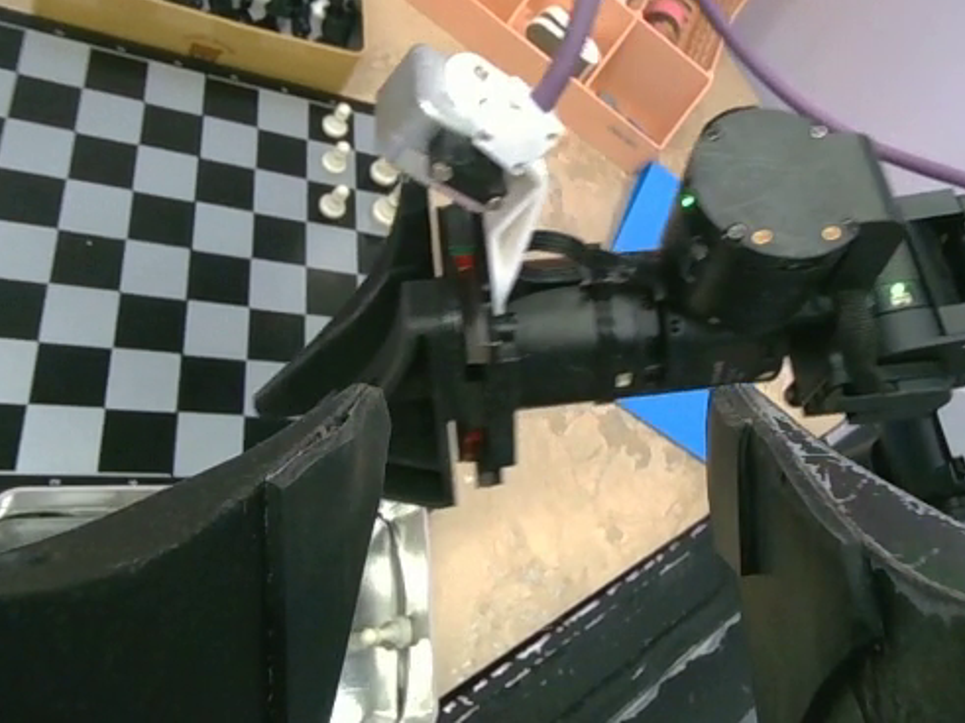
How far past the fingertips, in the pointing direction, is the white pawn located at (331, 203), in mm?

302 mm forward.

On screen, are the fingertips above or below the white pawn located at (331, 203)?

In the picture, the fingertips are below the white pawn located at (331, 203).

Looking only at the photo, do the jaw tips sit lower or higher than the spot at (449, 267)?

The jaw tips are lower in the photo.

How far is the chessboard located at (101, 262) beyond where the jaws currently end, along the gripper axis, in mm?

212 mm or so.

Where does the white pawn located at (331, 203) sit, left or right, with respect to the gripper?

Left, judging by the image.

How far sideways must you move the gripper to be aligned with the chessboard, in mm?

Around 253 mm to the left.

